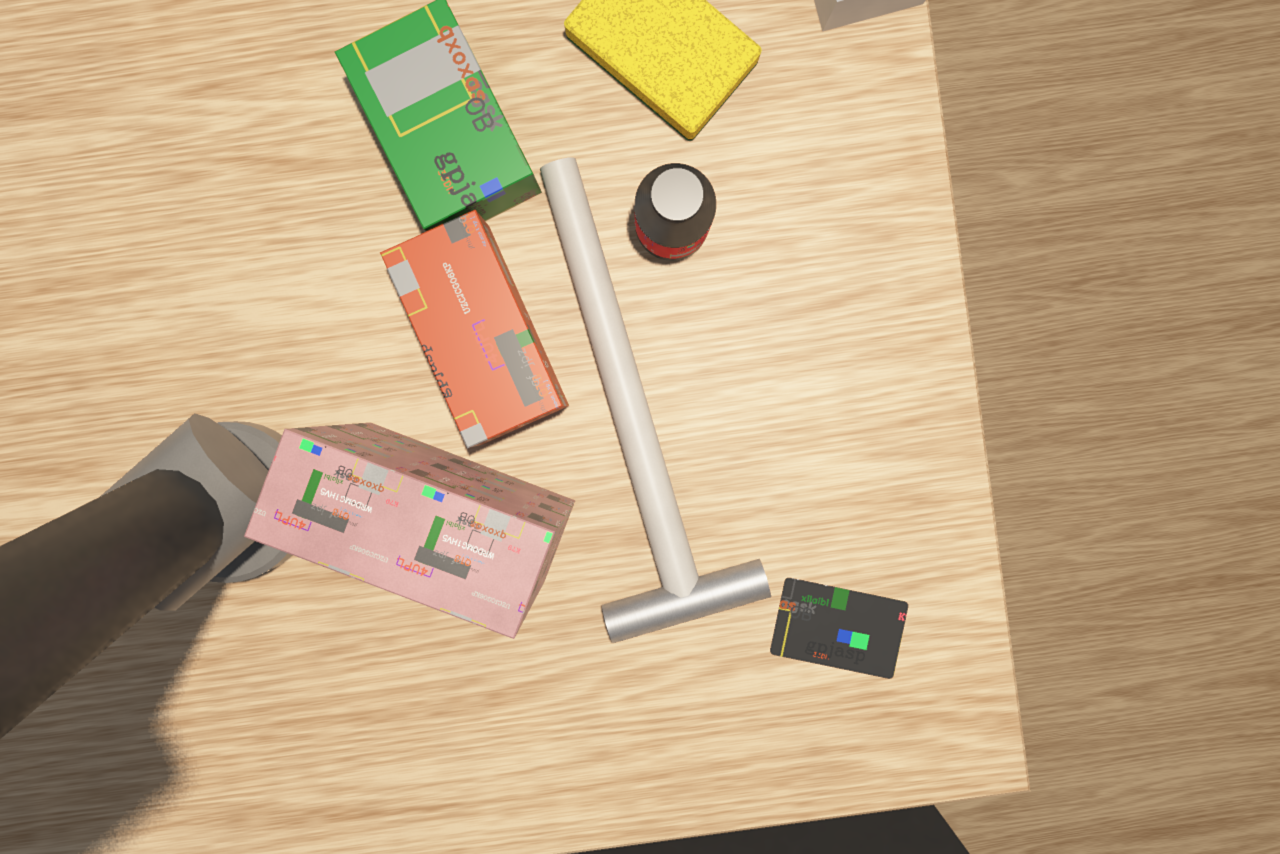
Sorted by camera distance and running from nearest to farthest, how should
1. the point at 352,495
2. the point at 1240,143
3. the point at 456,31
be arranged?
1. the point at 352,495
2. the point at 456,31
3. the point at 1240,143

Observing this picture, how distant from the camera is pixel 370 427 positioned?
0.810m

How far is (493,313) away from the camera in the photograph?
0.771 m

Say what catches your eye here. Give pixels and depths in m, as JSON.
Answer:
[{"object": "hammer", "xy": [638, 437], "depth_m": 0.820}, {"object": "sponge", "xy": [666, 54], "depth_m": 0.810}]

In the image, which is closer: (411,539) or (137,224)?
(411,539)

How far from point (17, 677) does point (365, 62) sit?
46.3 centimetres

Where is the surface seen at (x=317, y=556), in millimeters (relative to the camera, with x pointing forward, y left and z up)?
(641, 165, -66)

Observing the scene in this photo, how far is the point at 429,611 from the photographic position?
2.783ft

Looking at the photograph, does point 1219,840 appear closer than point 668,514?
No

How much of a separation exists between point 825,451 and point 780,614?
0.115 m

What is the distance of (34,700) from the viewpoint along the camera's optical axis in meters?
0.450

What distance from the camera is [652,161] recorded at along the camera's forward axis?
84.2 centimetres

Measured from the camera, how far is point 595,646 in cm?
84.9

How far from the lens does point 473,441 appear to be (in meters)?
0.773

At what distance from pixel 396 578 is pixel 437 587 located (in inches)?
0.85

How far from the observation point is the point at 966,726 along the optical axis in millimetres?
850

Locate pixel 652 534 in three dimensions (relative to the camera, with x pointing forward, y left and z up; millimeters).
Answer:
(826, -8, -71)

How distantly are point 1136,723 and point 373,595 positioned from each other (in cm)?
121.1
